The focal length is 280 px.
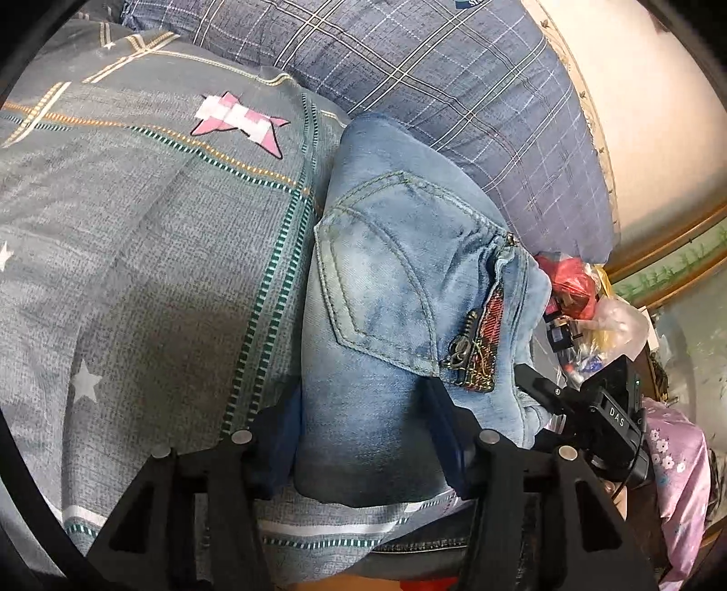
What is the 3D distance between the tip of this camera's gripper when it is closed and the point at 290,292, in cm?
6.2

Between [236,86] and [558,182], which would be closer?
[236,86]

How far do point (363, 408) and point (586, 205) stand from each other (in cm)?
97.1

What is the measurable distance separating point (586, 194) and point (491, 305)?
84.3cm

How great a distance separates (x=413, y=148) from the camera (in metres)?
0.161

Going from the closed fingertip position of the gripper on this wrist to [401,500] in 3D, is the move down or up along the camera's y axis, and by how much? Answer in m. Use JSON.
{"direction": "down", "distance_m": 0.049}

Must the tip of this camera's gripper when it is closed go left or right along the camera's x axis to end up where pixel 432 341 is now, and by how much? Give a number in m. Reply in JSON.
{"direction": "right", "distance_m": 0.034}

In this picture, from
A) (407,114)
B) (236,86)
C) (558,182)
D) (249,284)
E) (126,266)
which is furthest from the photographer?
(558,182)

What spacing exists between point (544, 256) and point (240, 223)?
85.7cm

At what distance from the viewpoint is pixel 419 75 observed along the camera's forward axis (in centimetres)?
31.6

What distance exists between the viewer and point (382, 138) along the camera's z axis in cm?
16.1

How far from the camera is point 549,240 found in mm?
704

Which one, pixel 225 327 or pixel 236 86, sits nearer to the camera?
pixel 225 327

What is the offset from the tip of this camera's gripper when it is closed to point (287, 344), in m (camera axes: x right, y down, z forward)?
(-0.038, -0.018, 0.007)

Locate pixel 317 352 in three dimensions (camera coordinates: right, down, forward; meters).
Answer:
(-0.019, 0.018, 0.117)

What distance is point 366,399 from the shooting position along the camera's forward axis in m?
0.111

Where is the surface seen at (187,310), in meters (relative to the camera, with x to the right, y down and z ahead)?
(-0.078, 0.000, 0.108)

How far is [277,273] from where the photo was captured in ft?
0.477

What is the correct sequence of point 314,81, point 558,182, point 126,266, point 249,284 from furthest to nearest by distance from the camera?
point 558,182 > point 314,81 > point 249,284 > point 126,266

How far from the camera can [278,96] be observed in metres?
0.218

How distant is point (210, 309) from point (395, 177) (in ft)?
0.402

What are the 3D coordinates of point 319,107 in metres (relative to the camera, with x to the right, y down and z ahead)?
(-0.053, -0.254, 0.278)

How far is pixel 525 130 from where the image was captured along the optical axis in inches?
16.38

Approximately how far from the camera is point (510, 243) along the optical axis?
0.540ft

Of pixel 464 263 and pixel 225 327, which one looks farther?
pixel 464 263

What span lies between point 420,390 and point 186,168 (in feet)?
0.564

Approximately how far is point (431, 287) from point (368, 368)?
52 millimetres
